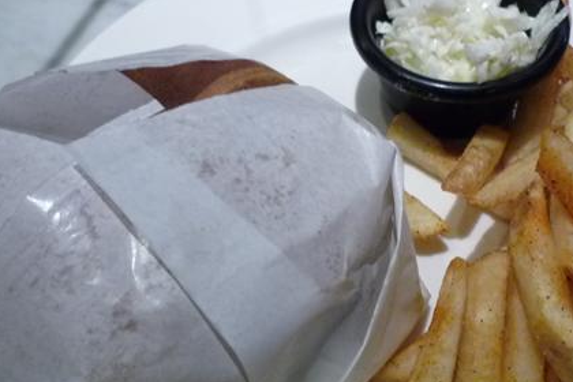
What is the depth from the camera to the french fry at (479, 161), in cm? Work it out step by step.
Edges: (500, 127), (456, 194)
Real size across the view ~ 2.8 cm
Size in pixels = sqrt((500 - 456)**2 + (194 - 127)**2) = 80 px
Focal length ~ 630 px
Depth = focal length * real size / size in pixels = 630 * 2.8 / 80 = 22.1 cm
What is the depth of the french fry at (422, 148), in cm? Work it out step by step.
Edges: (389, 124), (450, 172)
Real size across the view ~ 2.9 cm
Size in pixels = sqrt((450 - 389)**2 + (172 - 124)**2) = 78 px
Depth = focal length * real size / size in pixels = 630 * 2.9 / 78 = 23.4 cm
